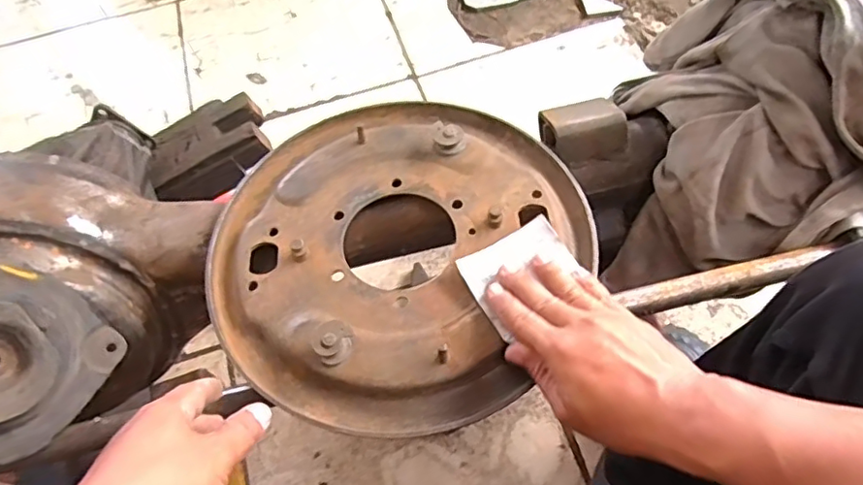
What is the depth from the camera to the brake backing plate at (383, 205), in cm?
46.7
